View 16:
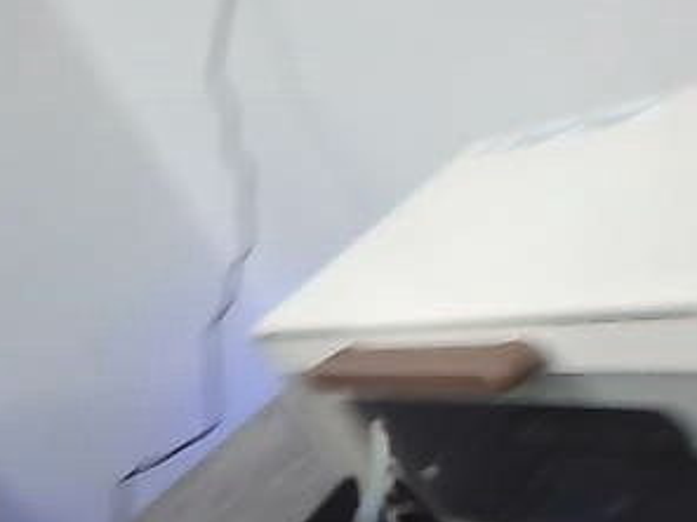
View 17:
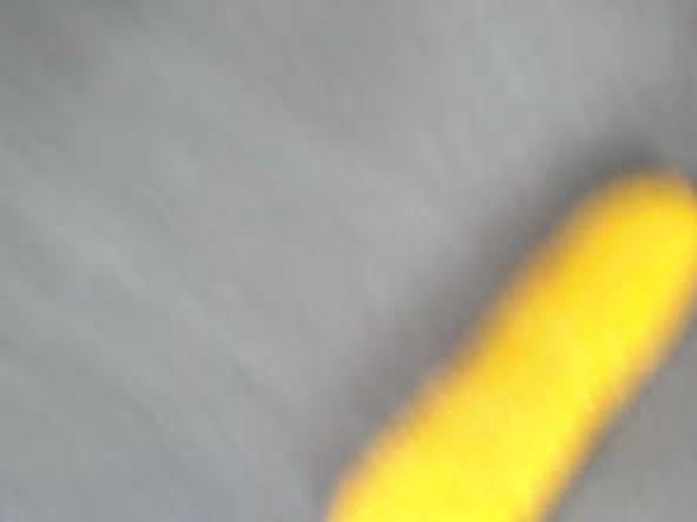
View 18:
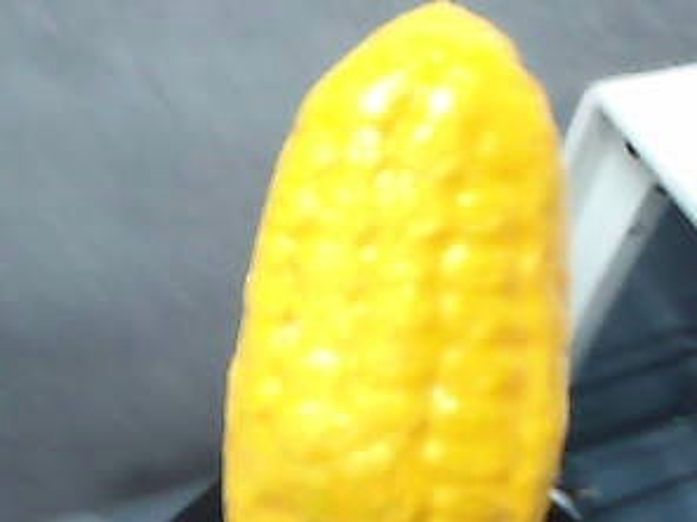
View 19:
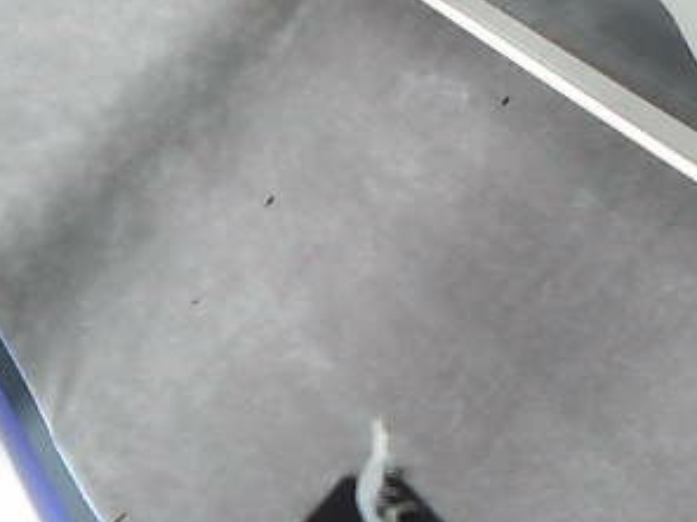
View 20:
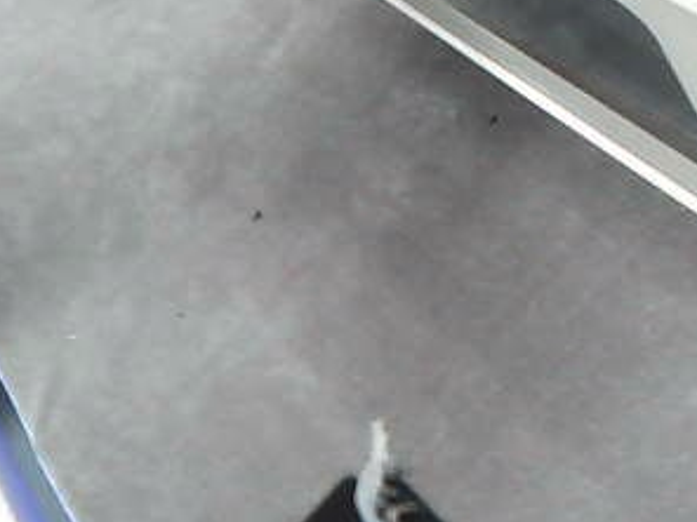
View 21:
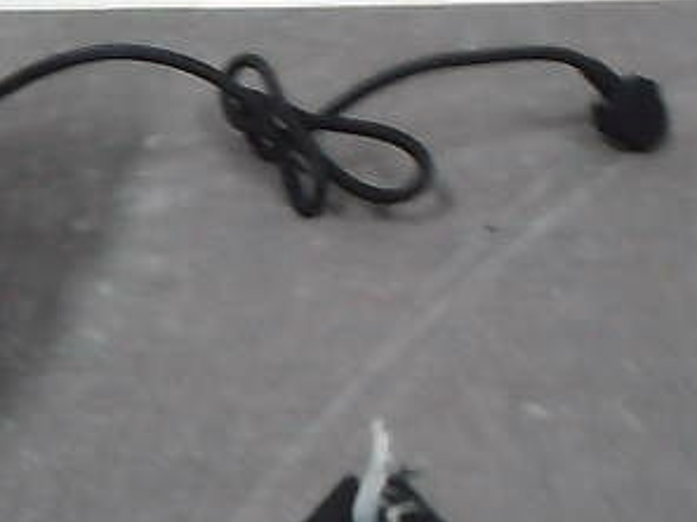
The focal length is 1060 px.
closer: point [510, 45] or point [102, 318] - point [102, 318]
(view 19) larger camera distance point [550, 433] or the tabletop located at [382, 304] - the tabletop located at [382, 304]
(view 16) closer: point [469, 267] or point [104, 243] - point [469, 267]
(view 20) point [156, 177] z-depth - 0.5 m
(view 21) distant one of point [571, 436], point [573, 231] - point [573, 231]
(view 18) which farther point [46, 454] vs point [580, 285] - point [46, 454]
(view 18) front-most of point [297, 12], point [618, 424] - point [618, 424]
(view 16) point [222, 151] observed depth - 1.3 m
